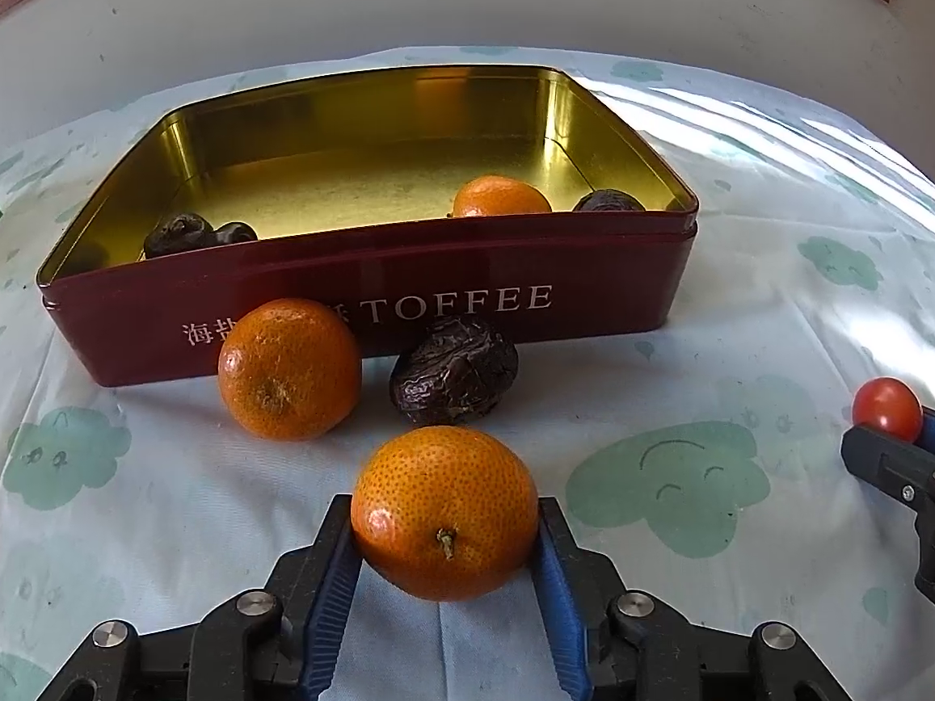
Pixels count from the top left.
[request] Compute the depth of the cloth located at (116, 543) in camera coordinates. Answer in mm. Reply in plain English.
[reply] From the viewpoint of this photo, the cloth located at (116, 543) is 122 mm away.
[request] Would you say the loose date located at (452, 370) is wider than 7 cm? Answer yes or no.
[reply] No
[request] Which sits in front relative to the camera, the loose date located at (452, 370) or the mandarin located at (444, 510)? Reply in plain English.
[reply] Of the loose date located at (452, 370) and the mandarin located at (444, 510), the lower depth value goes to the mandarin.
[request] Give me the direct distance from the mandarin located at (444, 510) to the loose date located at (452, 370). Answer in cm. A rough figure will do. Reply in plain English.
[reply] The direct distance between the mandarin located at (444, 510) and the loose date located at (452, 370) works out to 4 cm.
